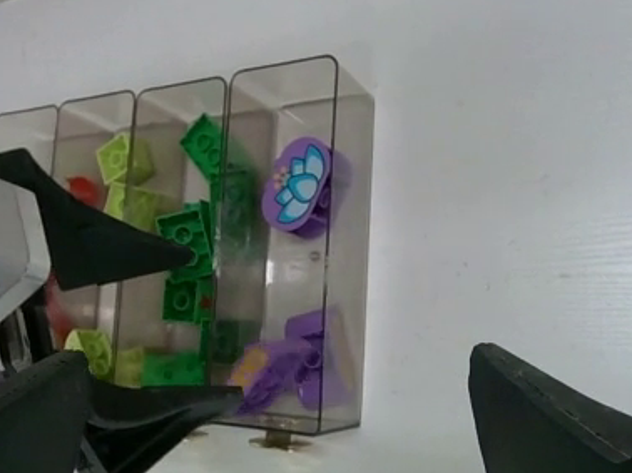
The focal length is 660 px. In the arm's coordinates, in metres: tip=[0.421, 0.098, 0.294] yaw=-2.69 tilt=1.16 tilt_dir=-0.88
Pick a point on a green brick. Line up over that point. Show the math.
Green brick: pixel (117, 164)
Spot straight below the gripper: (515, 399)
Gap right in the picture ≈ -0.282 m
Gap up in the picture ≈ 0.189 m
Picture right, in the arm's axes = (cos(yaw), sin(yaw)) = (cos(-2.69), sin(-2.69)) = (-0.900, -0.436)
Picture up, in the arm's axes = (-sin(yaw), cos(yaw)) = (0.436, -0.900)
Move = gap right · picture right + gap up · picture up = -0.282 · (-0.900, -0.436) + 0.189 · (0.436, -0.900) = (0.336, -0.047) m
Goal = tip + move = (0.421, 0.098) + (0.336, -0.047) = (0.757, 0.051) m
Distance to move = √(0.336² + (-0.047)²) = 0.339 m
Lined up before moving (within 0.02 m)? 0.339 ≥ 0.02, so no
